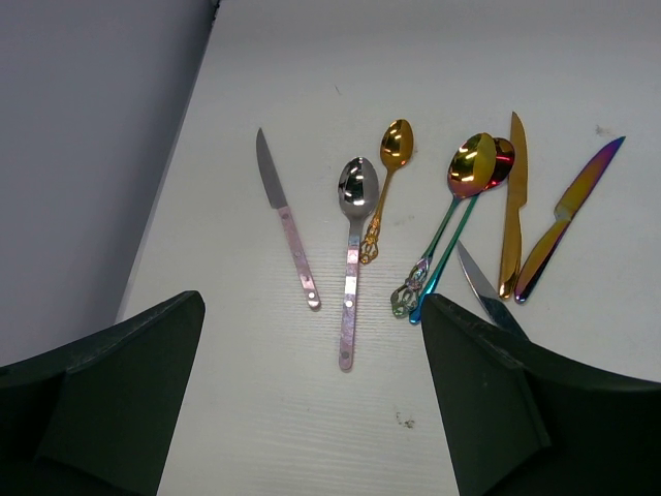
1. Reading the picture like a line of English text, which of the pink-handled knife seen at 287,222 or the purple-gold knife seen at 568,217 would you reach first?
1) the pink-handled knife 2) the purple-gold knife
1
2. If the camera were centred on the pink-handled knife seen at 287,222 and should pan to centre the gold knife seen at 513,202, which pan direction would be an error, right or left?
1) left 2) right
1
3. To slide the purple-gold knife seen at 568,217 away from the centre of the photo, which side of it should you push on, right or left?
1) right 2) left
2
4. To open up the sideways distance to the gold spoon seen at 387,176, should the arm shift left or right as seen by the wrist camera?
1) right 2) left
2
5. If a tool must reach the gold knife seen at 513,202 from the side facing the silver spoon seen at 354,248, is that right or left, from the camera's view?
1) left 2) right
1
